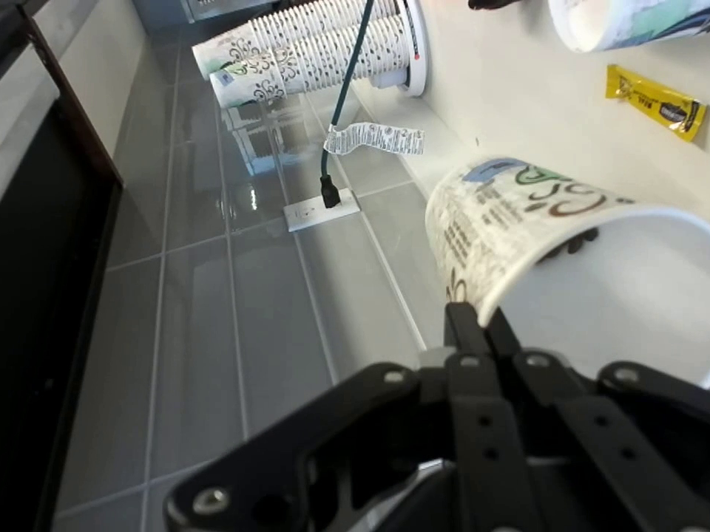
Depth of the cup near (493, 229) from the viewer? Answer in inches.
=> 6.7 in.
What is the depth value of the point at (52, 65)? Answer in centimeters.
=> 105.2 cm.
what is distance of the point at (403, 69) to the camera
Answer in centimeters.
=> 113.1 cm.
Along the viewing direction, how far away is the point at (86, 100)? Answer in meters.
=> 1.337 m.
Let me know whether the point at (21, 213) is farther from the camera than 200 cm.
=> Nope.
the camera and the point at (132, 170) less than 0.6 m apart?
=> Nope.
